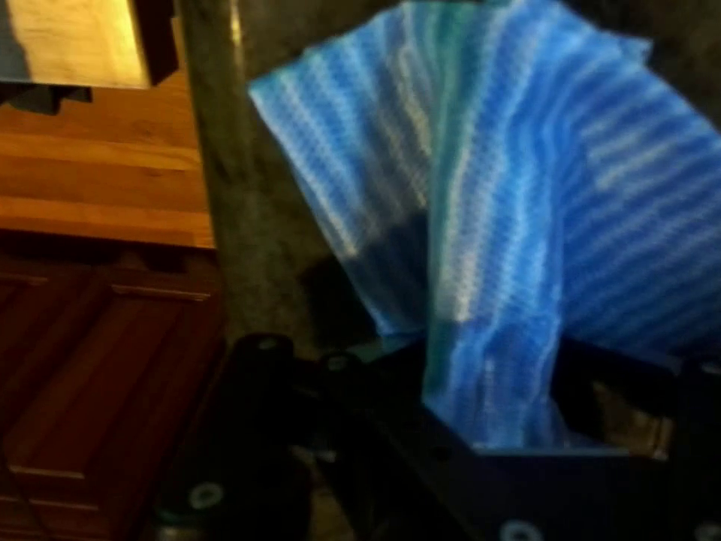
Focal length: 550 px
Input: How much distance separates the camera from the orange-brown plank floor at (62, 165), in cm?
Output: Depth: 129.3 cm.
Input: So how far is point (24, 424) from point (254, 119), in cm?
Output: Approximately 98.9 cm.
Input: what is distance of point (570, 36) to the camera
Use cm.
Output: About 9.6 cm from the camera.
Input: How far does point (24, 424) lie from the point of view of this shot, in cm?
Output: 91.4 cm or so.
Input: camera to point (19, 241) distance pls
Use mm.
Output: 1413 mm, roughly.
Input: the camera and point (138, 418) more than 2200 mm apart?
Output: no
